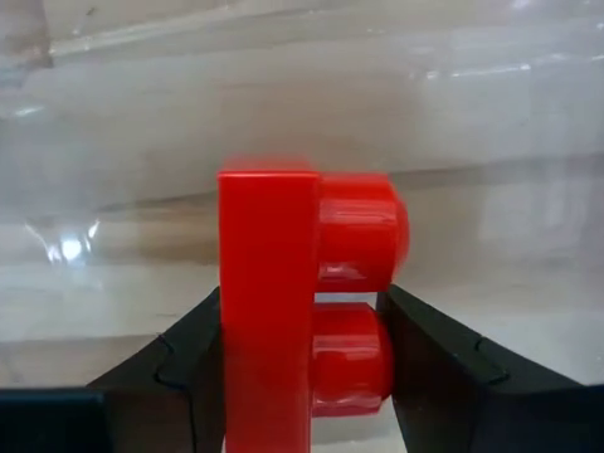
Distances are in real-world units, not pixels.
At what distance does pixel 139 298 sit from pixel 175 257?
0.020 meters

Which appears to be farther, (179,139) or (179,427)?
(179,139)

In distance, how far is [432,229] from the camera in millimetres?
129

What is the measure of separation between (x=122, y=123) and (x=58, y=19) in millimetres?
33

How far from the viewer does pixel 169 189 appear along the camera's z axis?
0.405ft

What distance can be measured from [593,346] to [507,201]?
6.1 centimetres

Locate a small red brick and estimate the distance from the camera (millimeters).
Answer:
(291, 316), 79 millimeters

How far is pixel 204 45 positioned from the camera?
0.370 ft

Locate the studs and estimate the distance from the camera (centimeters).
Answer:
(366,352), 8.7 centimeters

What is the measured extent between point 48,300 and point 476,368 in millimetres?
133

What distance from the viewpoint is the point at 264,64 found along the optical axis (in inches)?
4.52

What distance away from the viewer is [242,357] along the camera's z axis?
80 millimetres

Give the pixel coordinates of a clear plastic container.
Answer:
(3, 253)

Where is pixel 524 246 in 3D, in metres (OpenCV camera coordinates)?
(0.069, 0.006, 0.132)

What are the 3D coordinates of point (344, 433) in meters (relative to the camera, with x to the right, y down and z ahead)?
(0.015, 0.076, 0.150)

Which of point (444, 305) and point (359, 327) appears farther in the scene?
point (444, 305)

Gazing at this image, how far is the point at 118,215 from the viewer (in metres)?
0.125

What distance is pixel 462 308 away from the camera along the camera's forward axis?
13.7 cm

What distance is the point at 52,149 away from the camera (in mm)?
119

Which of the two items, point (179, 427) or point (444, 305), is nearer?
point (179, 427)
